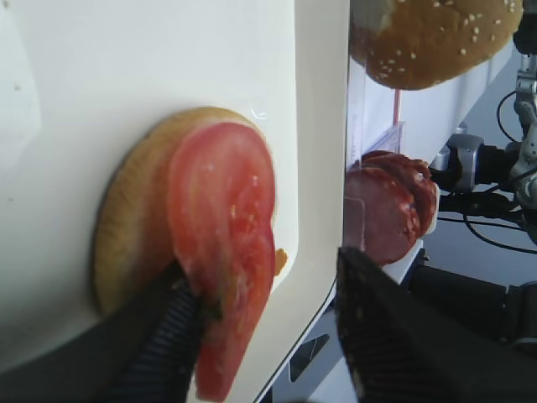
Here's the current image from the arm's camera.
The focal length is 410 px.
What's the left/right, up/down, in/out move that gets the jaws onto the bun located at [411, 44]? In cm, please.
right 6.5 centimetres, up 6.0 centimetres and forward 9.7 centimetres
What two moves in the plane perpendicular to the gripper's axis would put the TCP in line with the tomato slice located at [221, 191]? In cm, please.
left 1.4 centimetres and up 2.6 centimetres
